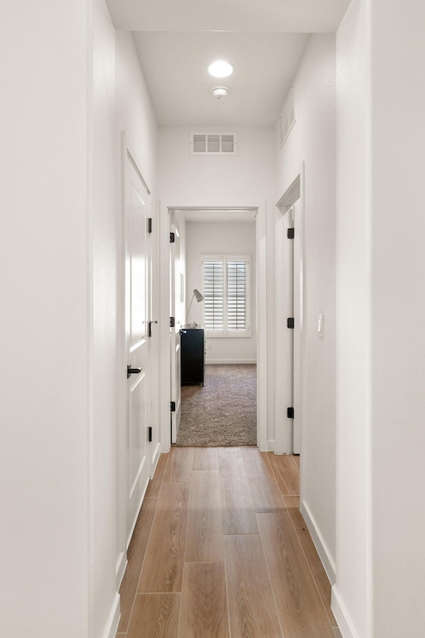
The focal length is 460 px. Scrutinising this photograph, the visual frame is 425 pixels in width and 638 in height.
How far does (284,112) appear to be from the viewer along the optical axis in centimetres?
327

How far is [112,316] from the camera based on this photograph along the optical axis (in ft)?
5.88

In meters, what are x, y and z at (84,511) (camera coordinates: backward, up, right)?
(-1.46, -0.60, -0.40)

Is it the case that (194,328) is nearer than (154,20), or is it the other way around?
(154,20)

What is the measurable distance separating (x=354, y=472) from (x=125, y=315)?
4.06ft

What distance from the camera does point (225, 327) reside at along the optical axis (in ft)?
29.0

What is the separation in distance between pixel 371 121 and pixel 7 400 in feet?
4.68

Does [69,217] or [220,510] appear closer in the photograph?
[69,217]

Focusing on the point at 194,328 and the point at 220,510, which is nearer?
the point at 220,510

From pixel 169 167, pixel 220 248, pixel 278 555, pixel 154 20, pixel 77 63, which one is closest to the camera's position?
pixel 77 63

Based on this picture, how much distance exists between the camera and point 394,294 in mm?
1472

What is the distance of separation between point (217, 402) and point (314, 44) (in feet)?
13.2

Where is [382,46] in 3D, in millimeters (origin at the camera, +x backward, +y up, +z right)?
(-1438, 857, 534)

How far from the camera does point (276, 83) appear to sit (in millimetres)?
3043

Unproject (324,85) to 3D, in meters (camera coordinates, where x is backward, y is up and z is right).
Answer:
(-2.19, 1.11, 0.54)

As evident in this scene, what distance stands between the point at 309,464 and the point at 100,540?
135 cm

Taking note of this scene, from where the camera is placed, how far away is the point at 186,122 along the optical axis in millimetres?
3648

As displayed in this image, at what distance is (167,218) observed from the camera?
3.70m

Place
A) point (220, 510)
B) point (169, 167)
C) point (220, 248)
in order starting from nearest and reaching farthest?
point (220, 510) < point (169, 167) < point (220, 248)

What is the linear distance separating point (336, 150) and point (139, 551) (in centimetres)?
206

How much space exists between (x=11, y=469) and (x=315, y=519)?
1.62m

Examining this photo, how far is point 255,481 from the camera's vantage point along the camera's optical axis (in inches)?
124

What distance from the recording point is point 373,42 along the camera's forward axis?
1437 millimetres
